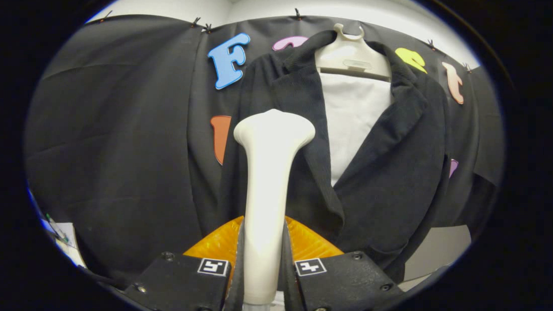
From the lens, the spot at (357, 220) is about 21 centimeters away.
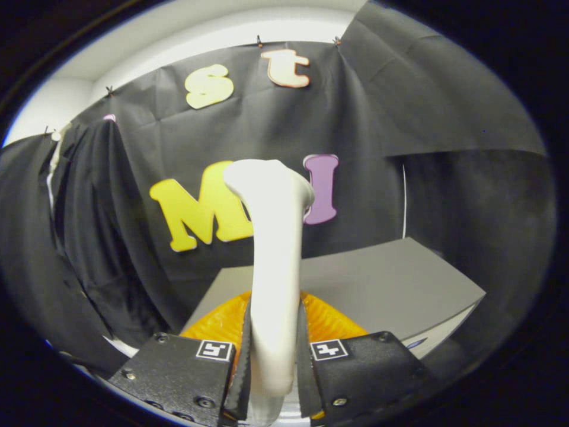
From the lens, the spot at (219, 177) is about 61 centimeters away.
